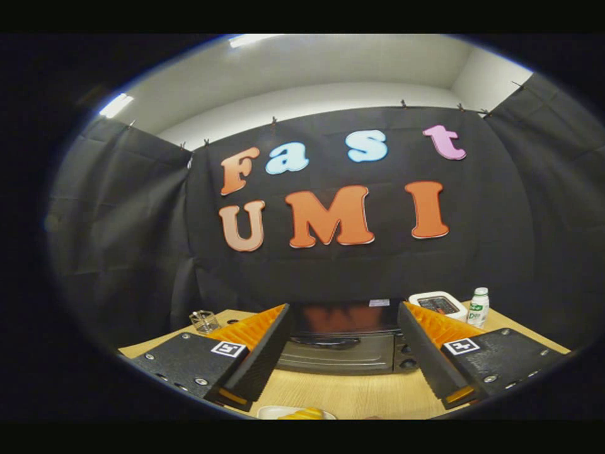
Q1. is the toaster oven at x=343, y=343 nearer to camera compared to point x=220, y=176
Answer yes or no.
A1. yes

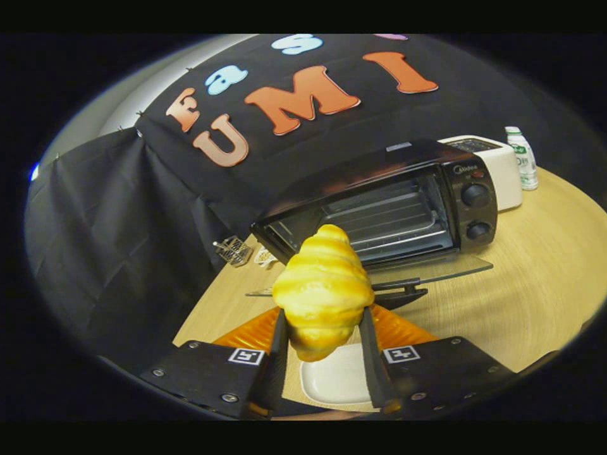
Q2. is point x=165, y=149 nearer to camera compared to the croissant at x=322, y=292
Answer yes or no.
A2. no

